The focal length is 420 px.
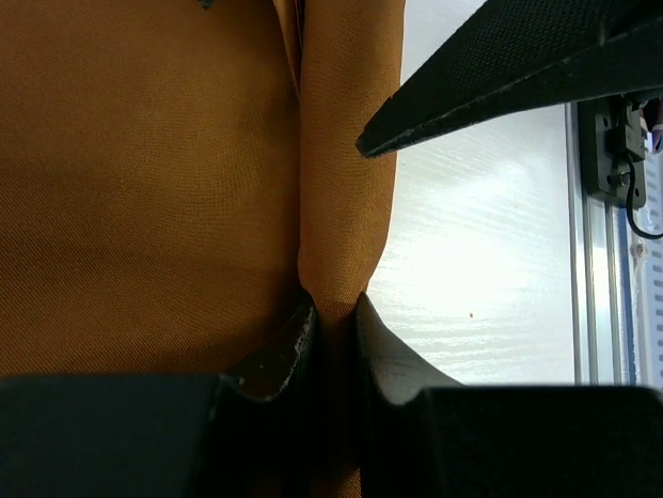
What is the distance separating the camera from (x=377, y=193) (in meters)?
0.139

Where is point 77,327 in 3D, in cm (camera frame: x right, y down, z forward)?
(-6.8, 2.1, 11.2)

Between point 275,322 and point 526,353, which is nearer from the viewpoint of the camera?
point 275,322

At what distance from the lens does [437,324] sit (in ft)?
0.607

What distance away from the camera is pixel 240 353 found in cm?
13.5

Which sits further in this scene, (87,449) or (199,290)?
(199,290)

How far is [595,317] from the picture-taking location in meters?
0.256

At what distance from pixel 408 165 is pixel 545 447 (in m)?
0.164

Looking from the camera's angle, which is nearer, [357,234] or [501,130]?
[357,234]

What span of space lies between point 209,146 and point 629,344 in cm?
28.7

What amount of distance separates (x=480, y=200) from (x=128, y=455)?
0.673ft

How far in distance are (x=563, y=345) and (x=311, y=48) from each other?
0.209 metres

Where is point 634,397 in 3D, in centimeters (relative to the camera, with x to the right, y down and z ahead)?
(2.5, 1.2, 3.4)

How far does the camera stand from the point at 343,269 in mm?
131

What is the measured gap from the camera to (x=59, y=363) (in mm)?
109

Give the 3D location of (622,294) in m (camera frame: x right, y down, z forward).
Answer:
(0.195, 0.030, 0.274)

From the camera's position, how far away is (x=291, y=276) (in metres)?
0.147

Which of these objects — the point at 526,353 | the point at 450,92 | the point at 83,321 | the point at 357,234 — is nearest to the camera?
the point at 450,92

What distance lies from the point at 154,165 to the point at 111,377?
103mm

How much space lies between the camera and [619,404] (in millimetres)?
33

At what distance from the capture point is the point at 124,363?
0.117 meters

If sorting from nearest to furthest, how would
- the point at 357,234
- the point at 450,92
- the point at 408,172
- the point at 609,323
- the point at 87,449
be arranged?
the point at 87,449, the point at 450,92, the point at 357,234, the point at 408,172, the point at 609,323

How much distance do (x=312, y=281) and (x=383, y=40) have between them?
87mm
